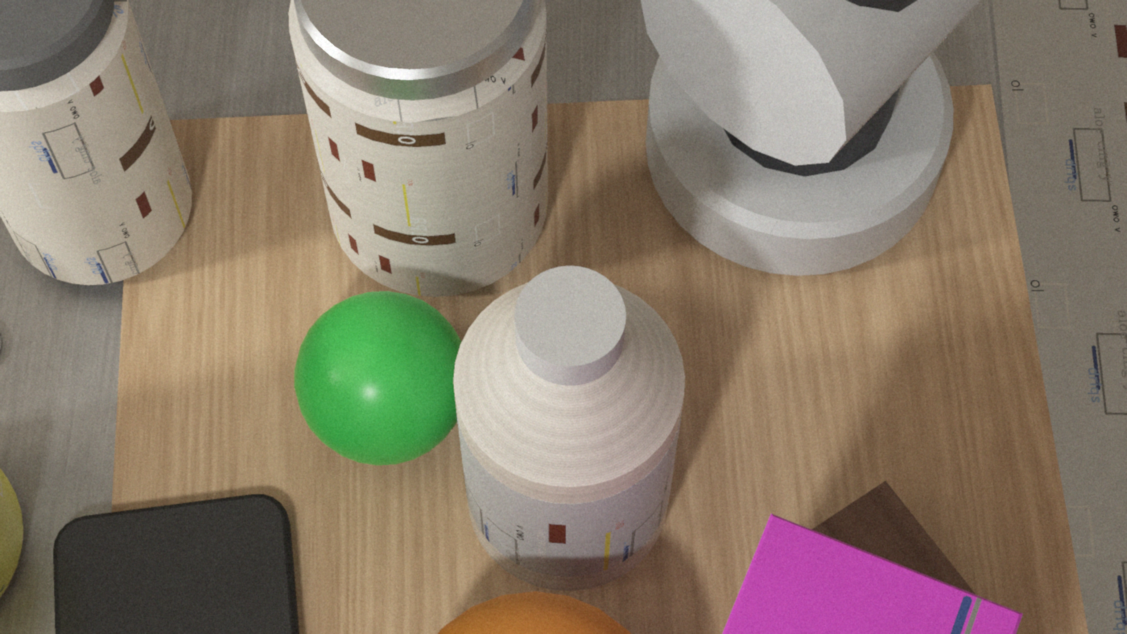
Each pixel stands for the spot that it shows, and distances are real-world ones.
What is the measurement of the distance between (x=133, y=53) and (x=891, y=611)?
0.956 feet

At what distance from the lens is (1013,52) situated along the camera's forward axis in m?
1.803

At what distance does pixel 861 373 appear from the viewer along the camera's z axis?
659 mm

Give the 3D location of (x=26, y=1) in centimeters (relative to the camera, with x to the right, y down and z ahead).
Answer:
(-15.6, -9.2, 55.8)

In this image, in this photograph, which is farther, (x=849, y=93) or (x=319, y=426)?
(x=319, y=426)

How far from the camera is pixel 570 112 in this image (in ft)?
2.311

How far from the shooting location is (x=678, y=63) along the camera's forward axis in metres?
0.614

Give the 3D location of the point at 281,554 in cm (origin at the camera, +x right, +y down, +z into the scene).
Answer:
(-9.1, 7.7, 62.1)

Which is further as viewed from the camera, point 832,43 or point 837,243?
point 837,243

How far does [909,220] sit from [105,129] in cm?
27.2

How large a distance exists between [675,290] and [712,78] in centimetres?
9.4

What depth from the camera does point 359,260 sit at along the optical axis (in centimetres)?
66.2

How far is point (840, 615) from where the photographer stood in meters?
0.449

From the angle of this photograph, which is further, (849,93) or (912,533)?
(912,533)

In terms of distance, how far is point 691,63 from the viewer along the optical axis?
609 mm

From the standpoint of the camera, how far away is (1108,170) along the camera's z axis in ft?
5.732

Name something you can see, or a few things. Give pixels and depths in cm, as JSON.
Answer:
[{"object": "bottle", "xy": [568, 428], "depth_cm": 53.1}]

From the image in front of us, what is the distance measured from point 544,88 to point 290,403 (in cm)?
14.2
